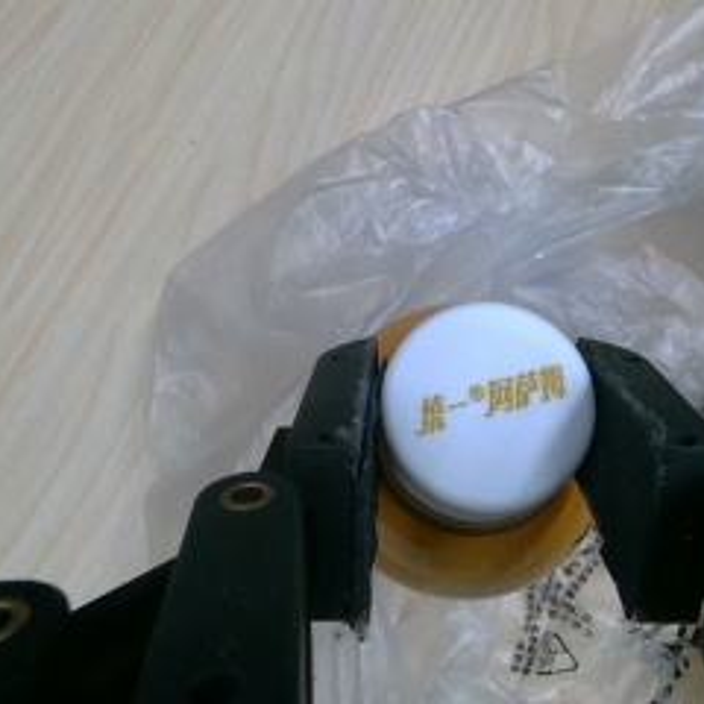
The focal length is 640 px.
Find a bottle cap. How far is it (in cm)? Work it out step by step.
Pixel: (488, 397)
Endpoints: (471, 306), (507, 521)
Apparent size = √((507 - 471)² + (521 - 306)²) = 218 px
True size ≈ 3.2 cm
Depth = focal length × true size / apparent size = 640 × 3.2 / 218 = 9.4 cm
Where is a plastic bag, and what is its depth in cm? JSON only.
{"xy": [558, 198], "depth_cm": 23.4}
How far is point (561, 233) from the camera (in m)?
0.231
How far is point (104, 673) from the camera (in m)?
0.060
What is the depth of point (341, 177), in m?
0.223
